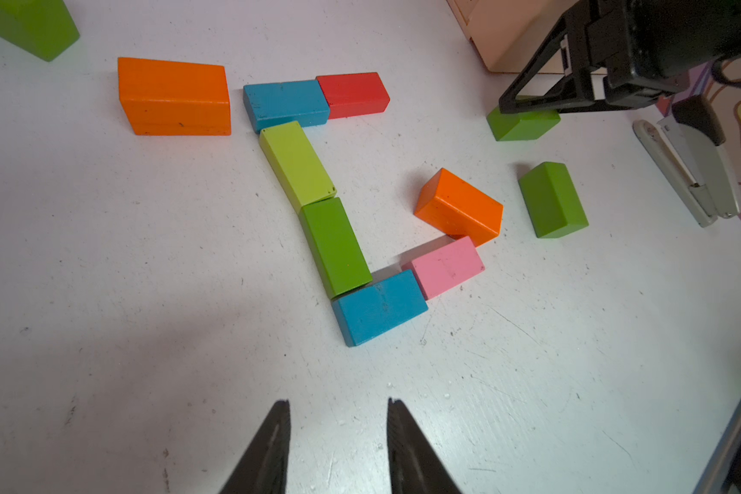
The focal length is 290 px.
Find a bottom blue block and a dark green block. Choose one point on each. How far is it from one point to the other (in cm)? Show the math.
Bottom blue block: at (379, 307), depth: about 18.6 cm
Dark green block: at (548, 190), depth: about 26.1 cm
Gap in the image plane: about 18.5 cm
Depth gap = 26.1 - 18.6 = 7.5 cm
Distance = sqrt(gap in the image plane^2 + depth gap^2) = sqrt(18.5^2 + 7.5^2) = 20.0 cm
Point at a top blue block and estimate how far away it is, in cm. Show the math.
Pixel: (279, 102)
Edges: (246, 109), (325, 99)
Span in pixels = sqrt((325 - 246)^2 + (109 - 99)^2) = 80 px
Physical span: about 6.1 cm
Distance from the camera = focal length * physical span / span in pixels = 290 * 6.1 / 80 = 22.1 cm
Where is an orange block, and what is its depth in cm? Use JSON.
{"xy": [173, 95], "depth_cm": 17.2}
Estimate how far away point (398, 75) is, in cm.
28.5
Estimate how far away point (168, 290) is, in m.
0.165
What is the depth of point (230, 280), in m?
0.177
